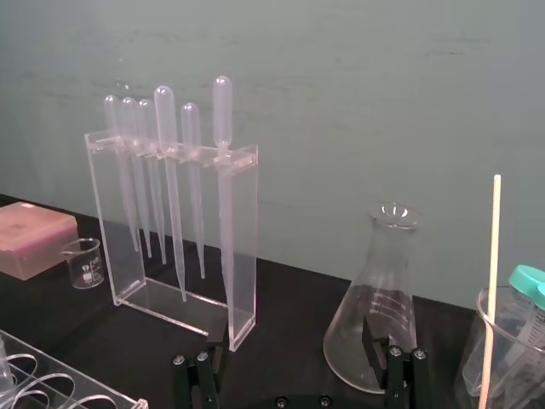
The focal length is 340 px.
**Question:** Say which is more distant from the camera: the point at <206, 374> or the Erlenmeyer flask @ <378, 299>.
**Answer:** the Erlenmeyer flask @ <378, 299>

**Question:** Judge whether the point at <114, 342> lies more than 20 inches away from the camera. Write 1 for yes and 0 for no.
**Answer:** 0

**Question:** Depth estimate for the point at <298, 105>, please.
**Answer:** 64.0 centimeters

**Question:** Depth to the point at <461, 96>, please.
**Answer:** 52.7 centimeters

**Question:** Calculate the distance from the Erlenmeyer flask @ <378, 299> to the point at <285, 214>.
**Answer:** 48.3 centimeters

